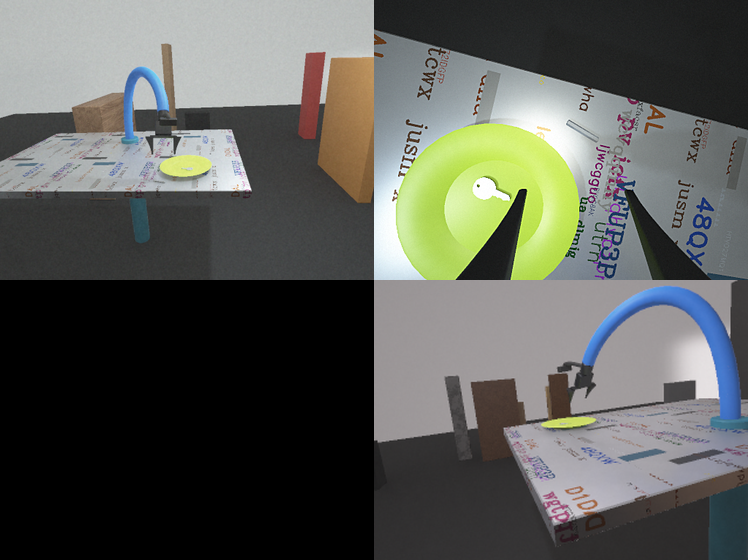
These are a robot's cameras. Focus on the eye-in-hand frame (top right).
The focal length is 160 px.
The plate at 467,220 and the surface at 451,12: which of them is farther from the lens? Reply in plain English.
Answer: The surface at 451,12 is the farther one.
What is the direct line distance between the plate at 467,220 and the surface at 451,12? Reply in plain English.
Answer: Close to 40.0 in.
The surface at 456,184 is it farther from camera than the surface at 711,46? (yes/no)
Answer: no
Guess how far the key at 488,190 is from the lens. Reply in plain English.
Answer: Around 7.1 in.
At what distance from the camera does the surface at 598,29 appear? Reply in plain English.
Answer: I'd say 32.7 in.
